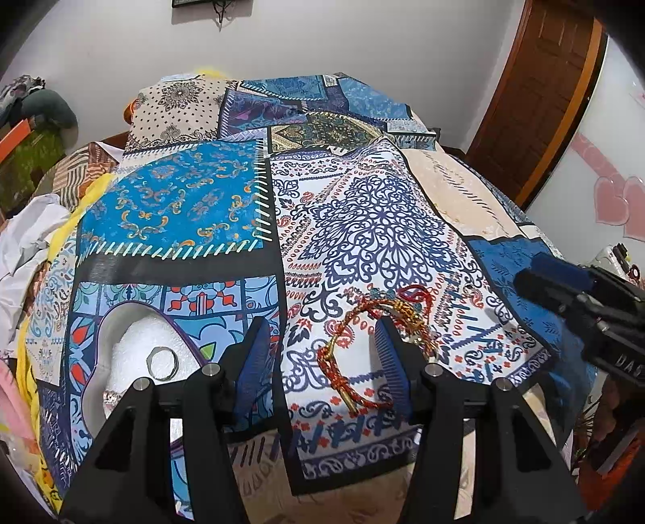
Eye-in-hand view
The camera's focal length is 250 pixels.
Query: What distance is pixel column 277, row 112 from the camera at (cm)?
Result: 52.7 centimeters
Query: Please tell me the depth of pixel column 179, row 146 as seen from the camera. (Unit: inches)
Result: 15.3 inches
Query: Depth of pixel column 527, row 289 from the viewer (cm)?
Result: 11.1 centimeters
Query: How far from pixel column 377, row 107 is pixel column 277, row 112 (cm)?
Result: 28.1 centimeters
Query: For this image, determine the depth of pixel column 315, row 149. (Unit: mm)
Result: 305 millimeters
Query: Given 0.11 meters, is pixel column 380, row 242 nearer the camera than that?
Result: no
